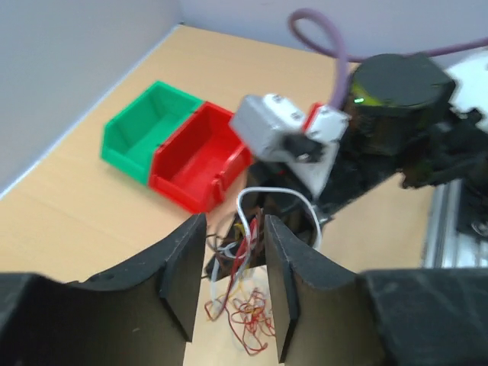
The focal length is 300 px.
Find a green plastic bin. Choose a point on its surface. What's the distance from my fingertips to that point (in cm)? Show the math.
Where the fingertips would meet: at (234, 219), depth: about 14.9 cm
Green plastic bin: at (142, 126), depth: about 58.5 cm
Ahead = object depth - fingertip depth = 58.5 - 14.9 = 43.6 cm
Right of the fingertips: about -19.7 cm
Down from the fingertips: about -13.6 cm
Total distance = sqrt(ahead^2 + right^2 + down^2) = sqrt(43.6^2 + (-19.7)^2 + (-13.6)^2) = 49.7 cm
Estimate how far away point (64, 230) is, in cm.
50.3
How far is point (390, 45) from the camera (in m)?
0.659
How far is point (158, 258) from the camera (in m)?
0.089
